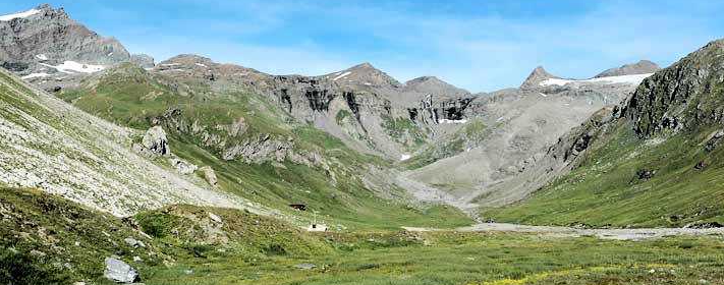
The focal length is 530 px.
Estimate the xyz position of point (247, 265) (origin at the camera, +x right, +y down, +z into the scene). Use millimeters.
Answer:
(-11261, 12083, 51993)

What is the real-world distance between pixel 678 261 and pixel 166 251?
48091mm

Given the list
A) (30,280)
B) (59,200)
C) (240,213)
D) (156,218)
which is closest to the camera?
(30,280)

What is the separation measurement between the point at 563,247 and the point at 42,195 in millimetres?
67558

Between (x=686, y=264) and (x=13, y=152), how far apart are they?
2924 inches

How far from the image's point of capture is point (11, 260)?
31.9m

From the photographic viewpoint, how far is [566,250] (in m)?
71.6

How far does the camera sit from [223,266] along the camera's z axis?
49.4 meters

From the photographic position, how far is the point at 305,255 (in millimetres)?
64770

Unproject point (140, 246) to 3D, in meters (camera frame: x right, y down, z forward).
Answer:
(-19.65, 9.22, 46.43)

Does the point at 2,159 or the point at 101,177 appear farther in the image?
the point at 101,177

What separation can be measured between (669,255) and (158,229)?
54.4 metres

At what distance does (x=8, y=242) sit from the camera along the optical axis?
33.3 metres

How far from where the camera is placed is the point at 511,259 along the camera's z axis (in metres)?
59.9

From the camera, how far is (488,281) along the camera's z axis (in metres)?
40.7

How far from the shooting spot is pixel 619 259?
54.5 metres

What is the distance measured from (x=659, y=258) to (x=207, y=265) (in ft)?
147

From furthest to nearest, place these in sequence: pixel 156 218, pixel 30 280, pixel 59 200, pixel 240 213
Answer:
1. pixel 240 213
2. pixel 156 218
3. pixel 59 200
4. pixel 30 280

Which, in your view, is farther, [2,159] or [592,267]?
[2,159]

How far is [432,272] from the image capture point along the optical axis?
46.3 metres

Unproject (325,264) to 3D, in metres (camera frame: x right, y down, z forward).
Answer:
(-3.87, 12.76, 55.53)

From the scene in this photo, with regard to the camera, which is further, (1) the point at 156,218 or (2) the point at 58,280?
(1) the point at 156,218

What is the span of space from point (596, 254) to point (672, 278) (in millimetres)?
25487
